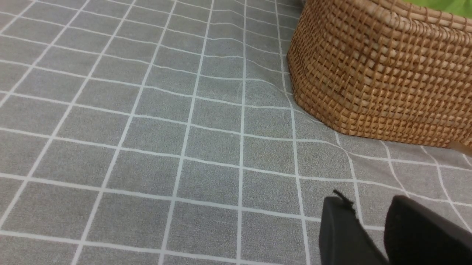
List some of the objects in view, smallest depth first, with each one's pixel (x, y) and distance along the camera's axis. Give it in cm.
1. gray checkered tablecloth: [143, 132]; 27.1 cm
2. brown wicker basket: [392, 70]; 27.9 cm

